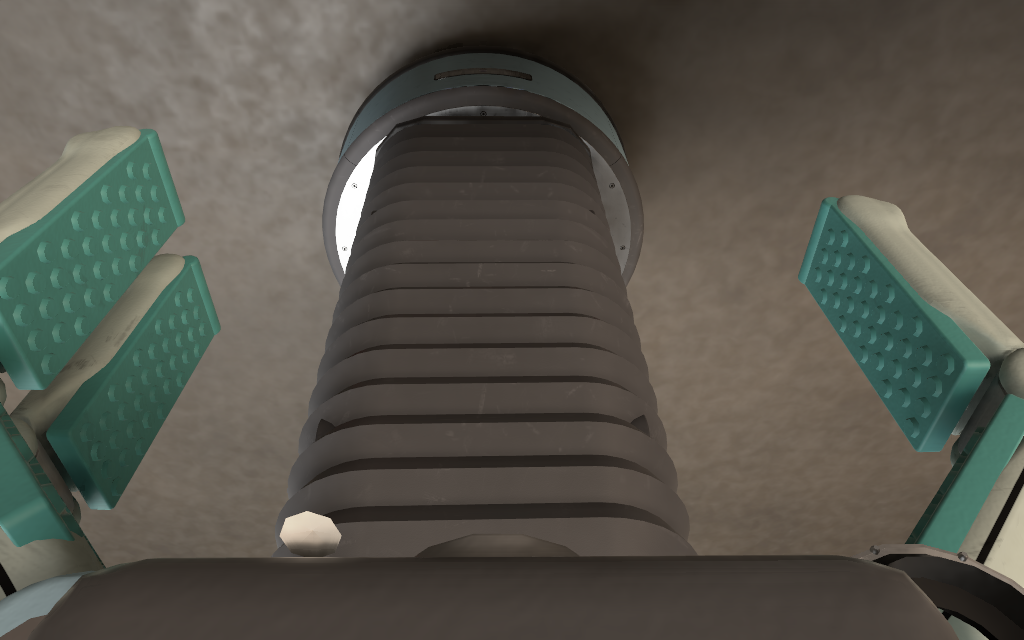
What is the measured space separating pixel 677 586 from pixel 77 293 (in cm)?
10.2

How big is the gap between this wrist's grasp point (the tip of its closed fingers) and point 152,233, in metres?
0.06

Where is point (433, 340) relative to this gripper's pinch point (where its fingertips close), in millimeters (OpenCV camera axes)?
(-66, 34, 446)

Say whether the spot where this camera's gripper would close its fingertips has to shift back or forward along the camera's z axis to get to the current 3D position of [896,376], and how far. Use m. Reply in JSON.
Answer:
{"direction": "back", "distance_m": 0.028}

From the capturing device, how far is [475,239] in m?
0.70

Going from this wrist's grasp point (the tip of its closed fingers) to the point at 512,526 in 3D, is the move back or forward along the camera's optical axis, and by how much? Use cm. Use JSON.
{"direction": "forward", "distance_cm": 29.6}

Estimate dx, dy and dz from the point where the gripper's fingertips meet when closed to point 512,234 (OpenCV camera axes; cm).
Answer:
(0.2, -7.4, 57.6)

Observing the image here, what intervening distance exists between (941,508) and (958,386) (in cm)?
2.8

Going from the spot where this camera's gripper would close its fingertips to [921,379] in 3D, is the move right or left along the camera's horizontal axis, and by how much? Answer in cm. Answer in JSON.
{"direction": "right", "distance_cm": 6.2}

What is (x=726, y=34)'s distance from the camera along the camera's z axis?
1.10 meters

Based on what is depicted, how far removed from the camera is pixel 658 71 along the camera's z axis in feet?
3.71

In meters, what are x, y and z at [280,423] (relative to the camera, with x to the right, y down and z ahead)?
(-0.568, 0.254, 1.650)

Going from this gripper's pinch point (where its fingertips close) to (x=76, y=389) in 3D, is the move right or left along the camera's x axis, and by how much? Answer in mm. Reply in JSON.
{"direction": "left", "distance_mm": 65}

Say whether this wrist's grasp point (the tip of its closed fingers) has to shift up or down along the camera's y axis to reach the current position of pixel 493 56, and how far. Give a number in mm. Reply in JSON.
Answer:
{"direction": "up", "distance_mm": 378}

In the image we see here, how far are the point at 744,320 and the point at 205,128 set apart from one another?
1144 millimetres

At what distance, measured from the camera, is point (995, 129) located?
1.22 meters

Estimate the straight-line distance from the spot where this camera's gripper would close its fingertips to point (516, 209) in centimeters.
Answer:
61.9

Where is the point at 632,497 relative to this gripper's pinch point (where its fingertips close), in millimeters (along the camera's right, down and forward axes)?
(84, 138, 329)

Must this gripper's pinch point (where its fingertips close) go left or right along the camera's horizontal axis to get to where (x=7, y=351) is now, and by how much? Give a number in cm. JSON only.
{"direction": "left", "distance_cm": 6.3}

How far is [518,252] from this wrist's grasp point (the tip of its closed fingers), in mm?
549
